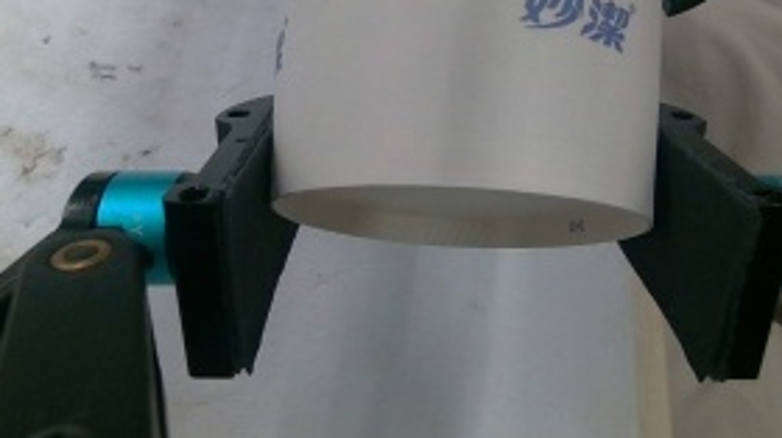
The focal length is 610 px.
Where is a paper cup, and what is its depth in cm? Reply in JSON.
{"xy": [467, 82], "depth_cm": 6.1}
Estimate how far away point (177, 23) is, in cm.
19.1
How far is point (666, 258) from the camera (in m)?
0.081
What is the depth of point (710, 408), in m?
0.282
